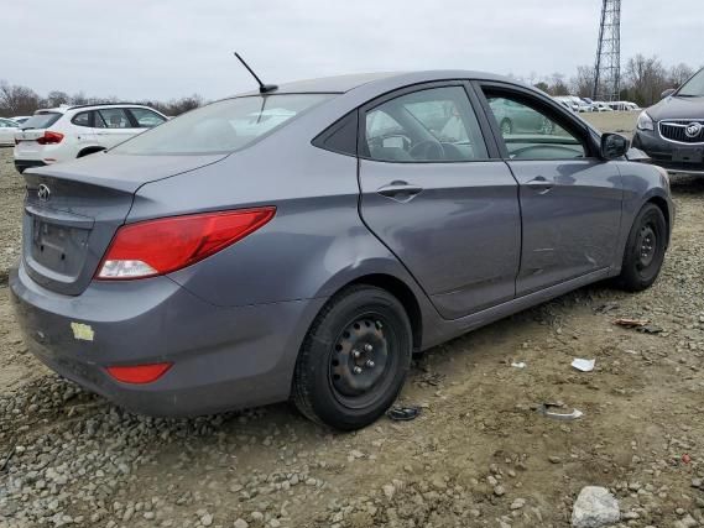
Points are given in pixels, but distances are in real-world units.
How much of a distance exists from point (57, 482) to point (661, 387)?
2.81 meters

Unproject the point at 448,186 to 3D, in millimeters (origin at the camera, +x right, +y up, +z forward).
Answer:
(462, 373, 2936)

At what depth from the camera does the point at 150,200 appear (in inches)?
86.3

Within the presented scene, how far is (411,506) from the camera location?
2.31 m

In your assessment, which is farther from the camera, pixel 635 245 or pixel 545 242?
pixel 635 245

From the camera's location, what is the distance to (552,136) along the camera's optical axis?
12.4 feet

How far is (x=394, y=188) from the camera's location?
2727 mm

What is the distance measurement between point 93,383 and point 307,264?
931mm

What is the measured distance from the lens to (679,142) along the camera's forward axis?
25.2ft

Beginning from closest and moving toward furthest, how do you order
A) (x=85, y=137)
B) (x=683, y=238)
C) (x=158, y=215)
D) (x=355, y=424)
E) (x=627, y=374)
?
(x=158, y=215) → (x=355, y=424) → (x=627, y=374) → (x=683, y=238) → (x=85, y=137)

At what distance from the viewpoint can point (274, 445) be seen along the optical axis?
2.71m

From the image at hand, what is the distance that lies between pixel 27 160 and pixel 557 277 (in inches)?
424

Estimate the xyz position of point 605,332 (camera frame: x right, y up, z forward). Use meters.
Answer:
(1.56, -0.42, 3.78)

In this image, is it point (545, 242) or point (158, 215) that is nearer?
point (158, 215)

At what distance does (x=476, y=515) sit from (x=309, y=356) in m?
0.86

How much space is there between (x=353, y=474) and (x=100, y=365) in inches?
42.0

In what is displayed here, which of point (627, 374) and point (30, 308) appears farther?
point (627, 374)

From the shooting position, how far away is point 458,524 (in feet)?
7.26

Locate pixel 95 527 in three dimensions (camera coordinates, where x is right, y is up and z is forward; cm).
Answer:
(-94, -97, 228)

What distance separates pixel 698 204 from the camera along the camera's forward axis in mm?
7501

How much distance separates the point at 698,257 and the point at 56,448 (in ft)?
16.3

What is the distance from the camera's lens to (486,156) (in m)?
3.24

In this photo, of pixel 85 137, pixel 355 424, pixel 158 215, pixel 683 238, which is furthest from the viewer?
pixel 85 137
